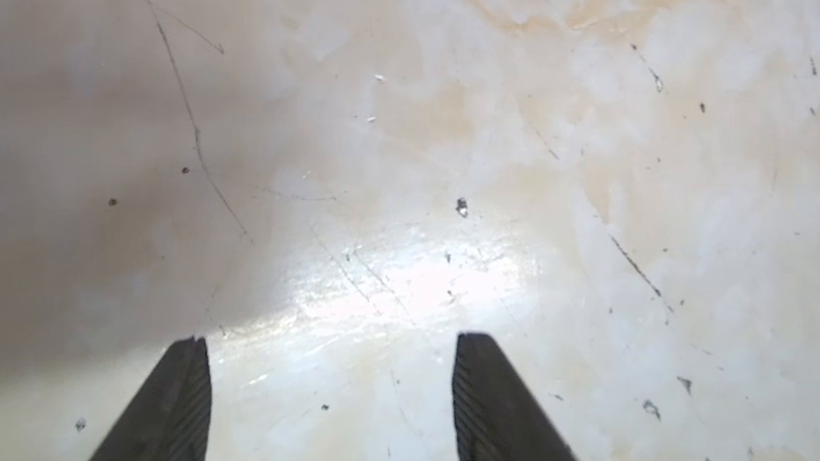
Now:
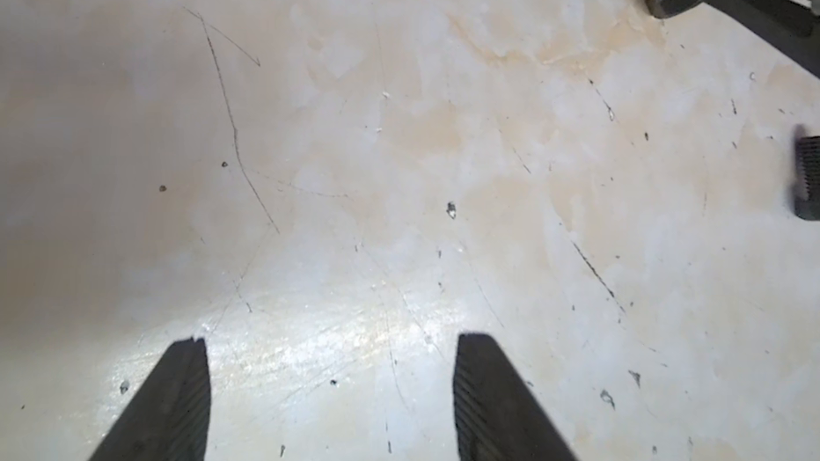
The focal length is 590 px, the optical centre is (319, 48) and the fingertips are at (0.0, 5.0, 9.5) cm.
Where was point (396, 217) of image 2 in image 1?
[395, 219]
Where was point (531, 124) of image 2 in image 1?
[559, 101]
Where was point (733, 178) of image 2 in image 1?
[810, 151]
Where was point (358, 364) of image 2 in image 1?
[354, 386]
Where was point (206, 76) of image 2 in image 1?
[159, 70]
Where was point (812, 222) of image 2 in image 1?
out of view
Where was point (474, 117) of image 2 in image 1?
[488, 97]
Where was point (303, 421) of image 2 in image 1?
[291, 451]
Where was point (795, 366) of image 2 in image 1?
out of view
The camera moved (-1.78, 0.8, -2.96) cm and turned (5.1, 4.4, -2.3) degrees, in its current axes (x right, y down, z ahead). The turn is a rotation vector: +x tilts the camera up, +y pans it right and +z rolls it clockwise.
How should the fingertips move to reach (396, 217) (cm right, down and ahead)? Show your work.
Same point in image 1: (395, 219)
Lens distortion: small
With the camera's turn undone = (395, 219) rotated by (-5.1, -4.4, 2.3) degrees = (343, 278)
Shift in y = 278 - 217 = 61 px
Pixels from centre = 278 - 48 = 230 px
Depth = (focal length × move down - pixels from centre × move ahead) / shift = (590 × 0.8 - 230 × (-2.96)) / 61 = (472 - (-680.8)) / 61 = 1152.8 / 61 = 18.9 cm
Right of the camera ≈ 2.5 cm
Down from the camera ≈ 5.1 cm
From the fingertips = (right, down, depth) - fingertips = (2.5, 5.1, 18.9) - (0.0, 5.0, 9.5) = (2.5, 0.1, 9.4) cm
Would closing now pinch that exact spot? no
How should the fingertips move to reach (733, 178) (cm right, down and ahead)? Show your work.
Same point in image 1: (810, 151)
Lens distortion: small
With the camera's turn undone = (810, 151) rotated by (-5.1, -4.4, 2.3) degrees = (741, 217)
Shift in y = 217 - 178 = 39 px
Pixels from centre = 217 - 48 = 169 px
Depth = (focal length × move down - pixels from centre × move ahead) / shift = (590 × 0.8 - 169 × (-2.96)) / 39 = (472 - (-500.24)) / 39 = 972.24 / 39 = 24.9 cm
Right of the camera ≈ 17.5 cm
Down from the camera ≈ 5.2 cm
From the fingertips = (right, down, depth) - fingertips = (17.5, 5.2, 24.9) - (0.0, 5.0, 9.5) = (17.5, 0.2, 15.4) cm
Would closing now pinch that exact spot? no
